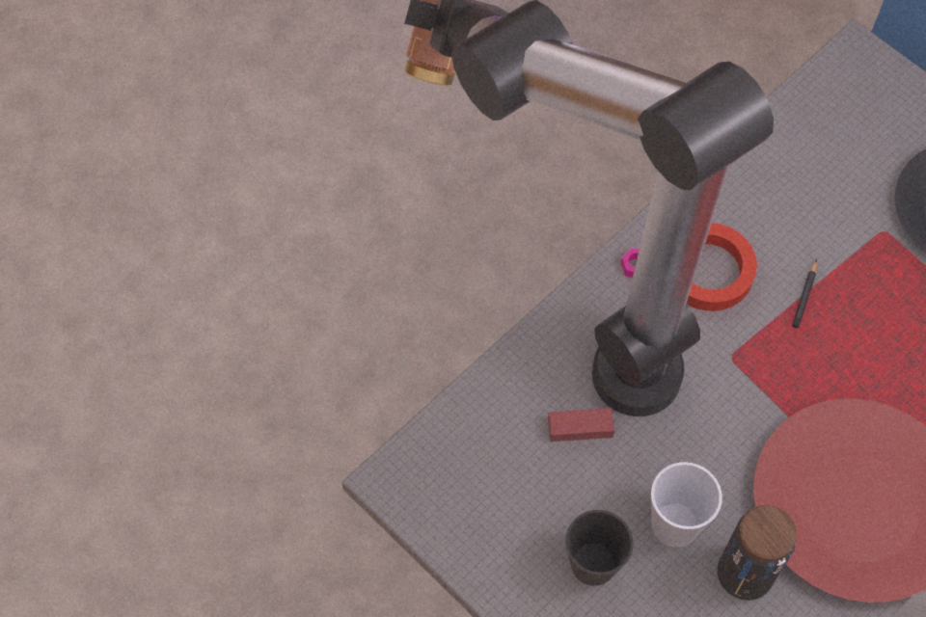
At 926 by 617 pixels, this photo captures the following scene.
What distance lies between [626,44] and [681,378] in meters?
1.44

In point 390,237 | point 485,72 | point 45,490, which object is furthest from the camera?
point 390,237

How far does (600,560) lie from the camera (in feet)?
5.78

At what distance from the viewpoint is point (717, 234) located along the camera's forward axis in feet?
6.33

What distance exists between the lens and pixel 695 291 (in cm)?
189.4

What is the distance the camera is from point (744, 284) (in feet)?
6.23

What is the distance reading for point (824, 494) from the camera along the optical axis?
1.80 metres

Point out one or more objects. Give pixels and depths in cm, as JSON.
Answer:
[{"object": "jar", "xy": [756, 552], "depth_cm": 161.8}]

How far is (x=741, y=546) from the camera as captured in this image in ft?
5.38

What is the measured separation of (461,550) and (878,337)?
569mm

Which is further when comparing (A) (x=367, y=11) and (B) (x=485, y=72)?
(A) (x=367, y=11)

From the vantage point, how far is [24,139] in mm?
3025

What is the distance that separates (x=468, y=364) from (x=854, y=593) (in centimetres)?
118.6

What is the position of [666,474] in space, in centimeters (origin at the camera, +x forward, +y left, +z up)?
(172.2, -22.3, -18.2)

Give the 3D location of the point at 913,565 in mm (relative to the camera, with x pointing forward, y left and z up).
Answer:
(1752, -503, -287)

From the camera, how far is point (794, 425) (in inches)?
71.59

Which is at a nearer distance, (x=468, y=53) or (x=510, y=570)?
(x=468, y=53)

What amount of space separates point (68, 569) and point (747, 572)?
4.525 feet
